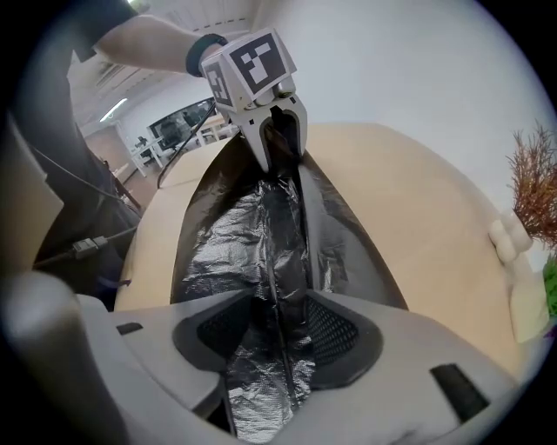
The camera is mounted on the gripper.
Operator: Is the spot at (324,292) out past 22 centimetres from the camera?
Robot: Nope.
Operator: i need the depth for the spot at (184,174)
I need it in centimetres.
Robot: 28 centimetres.
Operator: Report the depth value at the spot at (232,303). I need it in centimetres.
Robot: 8 centimetres.
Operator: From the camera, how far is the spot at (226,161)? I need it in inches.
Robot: 7 inches.
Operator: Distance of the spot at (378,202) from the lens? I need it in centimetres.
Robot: 16 centimetres.
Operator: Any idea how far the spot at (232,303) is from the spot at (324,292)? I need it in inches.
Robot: 3 inches.
